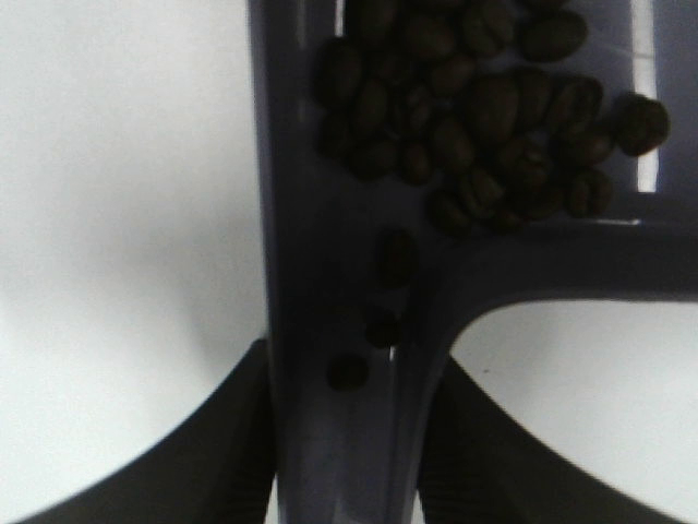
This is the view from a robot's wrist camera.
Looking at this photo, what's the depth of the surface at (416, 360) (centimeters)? 11.2 cm
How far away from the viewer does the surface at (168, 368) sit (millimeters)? 128 mm
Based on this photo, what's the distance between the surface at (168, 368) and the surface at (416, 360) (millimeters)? 59 mm
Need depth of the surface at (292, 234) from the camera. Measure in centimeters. 11.0 cm
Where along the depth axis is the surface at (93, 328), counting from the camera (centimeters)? 12.2 cm
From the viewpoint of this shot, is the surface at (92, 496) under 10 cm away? yes
